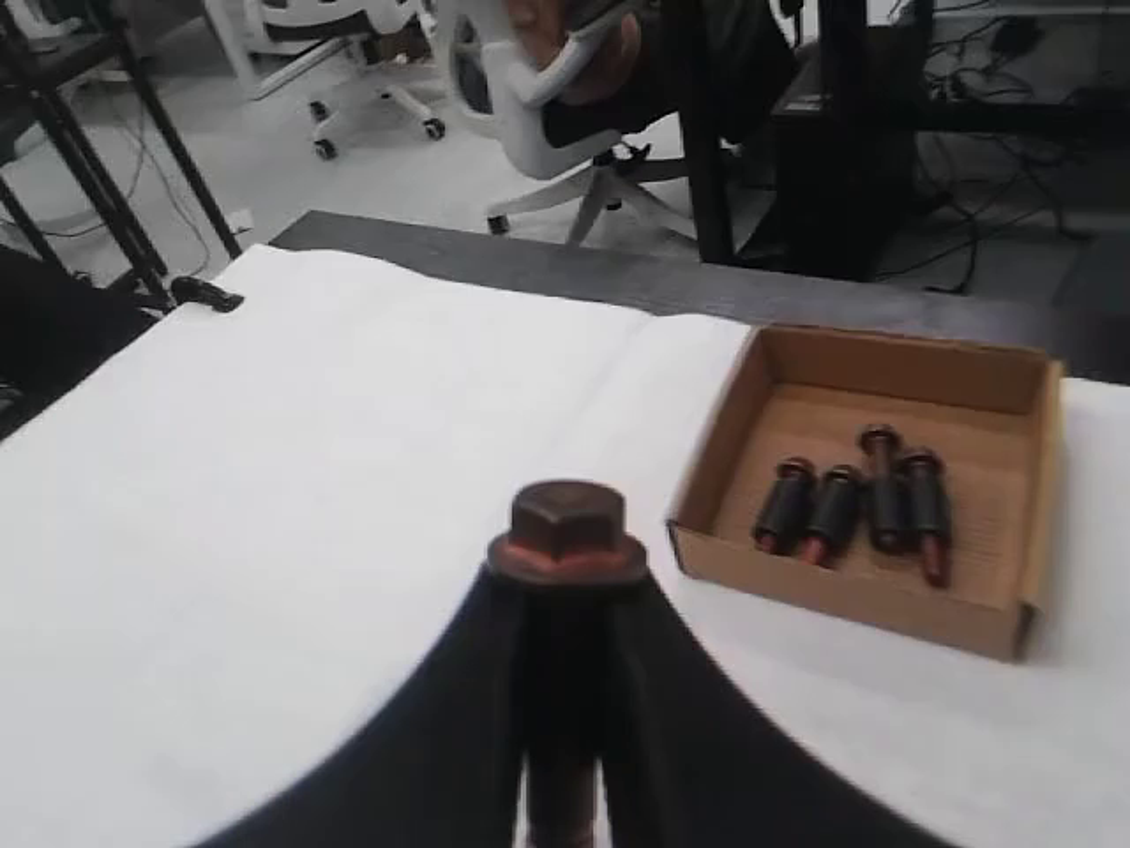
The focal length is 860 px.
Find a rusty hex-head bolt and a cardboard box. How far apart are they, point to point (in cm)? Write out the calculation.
Rusty hex-head bolt: pixel (567, 537), depth ≈ 10.9 cm
Cardboard box: pixel (806, 387), depth ≈ 51.4 cm
Offset in the image plane ≈ 14.3 cm
Depth offset = 51.4 - 10.9 = 40.5 cm
Total distance = sqrt(offset in the image plane^2 + depth offset^2) = sqrt(14.3^2 + 40.5^2) = 43.0 cm
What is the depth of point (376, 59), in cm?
310.0
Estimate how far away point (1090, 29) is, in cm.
228.9
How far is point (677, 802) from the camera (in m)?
0.065
